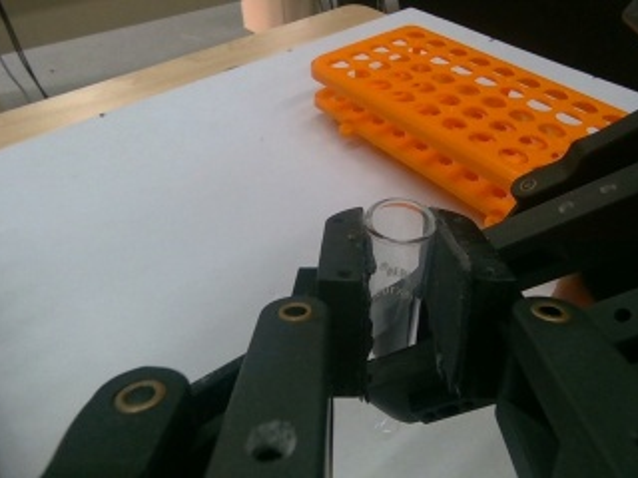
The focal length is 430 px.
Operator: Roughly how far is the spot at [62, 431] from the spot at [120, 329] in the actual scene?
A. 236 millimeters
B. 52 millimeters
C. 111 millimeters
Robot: B
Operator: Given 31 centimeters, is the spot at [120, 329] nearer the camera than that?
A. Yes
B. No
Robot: A
